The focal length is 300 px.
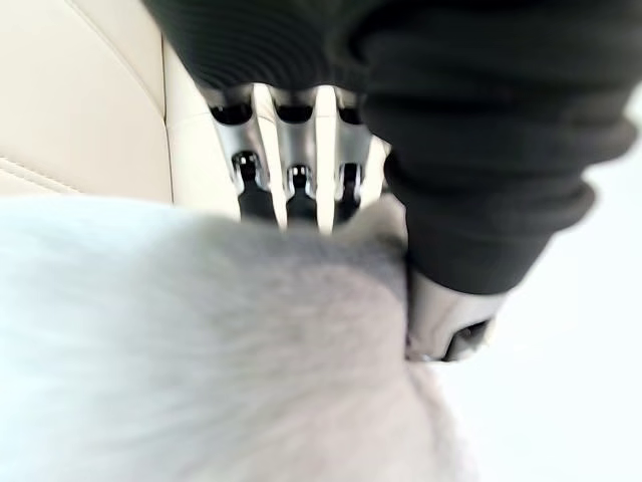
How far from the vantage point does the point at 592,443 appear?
0.505 m

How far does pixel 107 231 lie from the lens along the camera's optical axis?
80mm

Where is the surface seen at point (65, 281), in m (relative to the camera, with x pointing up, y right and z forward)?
(-0.008, -0.063, 0.072)

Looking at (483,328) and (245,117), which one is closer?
(483,328)

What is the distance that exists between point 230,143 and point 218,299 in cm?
8.0

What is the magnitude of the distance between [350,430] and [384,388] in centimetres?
1.3

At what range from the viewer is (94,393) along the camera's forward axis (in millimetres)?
65

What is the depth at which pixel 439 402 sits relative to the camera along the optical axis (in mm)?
96

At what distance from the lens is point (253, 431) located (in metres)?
0.069

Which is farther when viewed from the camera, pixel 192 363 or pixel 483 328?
pixel 483 328

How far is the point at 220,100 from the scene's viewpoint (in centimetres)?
10.9

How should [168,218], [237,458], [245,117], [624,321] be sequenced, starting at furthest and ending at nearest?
1. [624,321]
2. [245,117]
3. [168,218]
4. [237,458]

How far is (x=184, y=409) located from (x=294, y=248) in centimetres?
4.8

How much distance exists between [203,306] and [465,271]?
0.220 ft

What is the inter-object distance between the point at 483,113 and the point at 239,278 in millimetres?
68

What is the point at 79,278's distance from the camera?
0.073m

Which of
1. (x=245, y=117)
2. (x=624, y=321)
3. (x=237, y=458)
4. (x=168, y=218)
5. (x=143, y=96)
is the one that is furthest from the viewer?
(x=624, y=321)

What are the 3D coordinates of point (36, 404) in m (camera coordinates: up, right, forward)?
(-0.032, -0.061, 0.061)

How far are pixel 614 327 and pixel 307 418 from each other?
70.2 cm

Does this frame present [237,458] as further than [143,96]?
No

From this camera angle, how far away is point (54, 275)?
0.072 m

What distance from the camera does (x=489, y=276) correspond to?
75 mm

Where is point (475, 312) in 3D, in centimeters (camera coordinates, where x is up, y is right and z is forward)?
(-1.8, 4.1, 8.5)
